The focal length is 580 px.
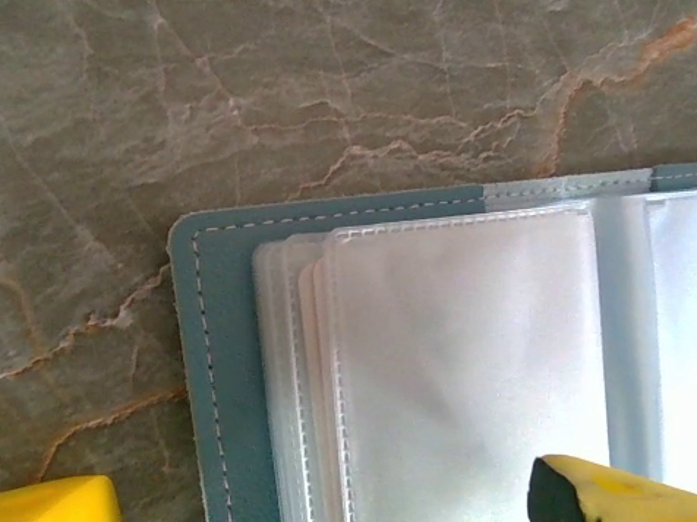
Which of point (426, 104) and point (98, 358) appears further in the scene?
point (426, 104)

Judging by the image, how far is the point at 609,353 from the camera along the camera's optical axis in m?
0.118

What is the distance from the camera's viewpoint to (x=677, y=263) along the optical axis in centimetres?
12.3

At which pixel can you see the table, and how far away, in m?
(76, 98), 0.086 m

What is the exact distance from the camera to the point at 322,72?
0.102 meters

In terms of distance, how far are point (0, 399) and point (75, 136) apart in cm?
4.1

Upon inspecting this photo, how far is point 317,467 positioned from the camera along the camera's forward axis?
0.090 meters

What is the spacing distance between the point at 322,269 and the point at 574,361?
5.3 cm

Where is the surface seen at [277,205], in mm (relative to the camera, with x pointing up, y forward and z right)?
(9, 93, -12)

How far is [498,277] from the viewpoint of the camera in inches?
4.00

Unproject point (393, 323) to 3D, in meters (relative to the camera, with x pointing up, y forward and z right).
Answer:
(-0.010, 0.093, 0.007)

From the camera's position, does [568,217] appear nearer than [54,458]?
No

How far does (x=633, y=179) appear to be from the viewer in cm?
12.5

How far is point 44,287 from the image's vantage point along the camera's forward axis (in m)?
0.084

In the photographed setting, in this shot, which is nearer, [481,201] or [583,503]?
[583,503]

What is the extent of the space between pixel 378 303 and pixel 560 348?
0.038 metres

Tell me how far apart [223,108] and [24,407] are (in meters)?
0.056

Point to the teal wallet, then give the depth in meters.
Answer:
[230,405], 0.090 meters

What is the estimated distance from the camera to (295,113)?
0.328 ft
